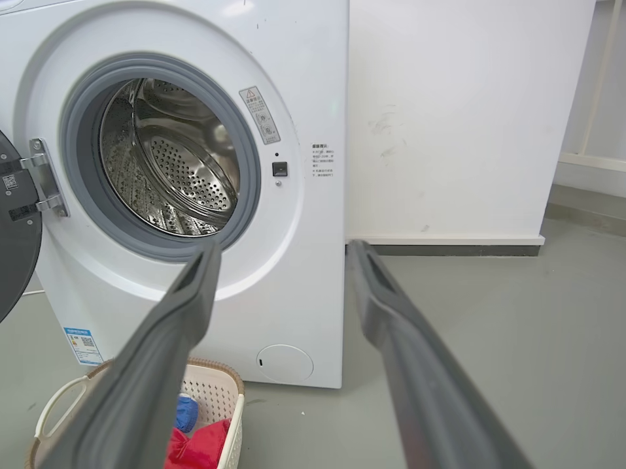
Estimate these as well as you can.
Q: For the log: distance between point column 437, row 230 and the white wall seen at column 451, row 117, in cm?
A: Roughly 36.6 centimetres
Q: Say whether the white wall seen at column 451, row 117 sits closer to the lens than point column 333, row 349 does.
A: No
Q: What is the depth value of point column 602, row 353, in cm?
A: Roughly 77.5 centimetres
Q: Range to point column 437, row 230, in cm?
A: Roughly 114.6 centimetres
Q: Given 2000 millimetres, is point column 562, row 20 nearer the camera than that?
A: Yes
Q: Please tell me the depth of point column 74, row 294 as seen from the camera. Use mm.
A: Roughly 602 millimetres
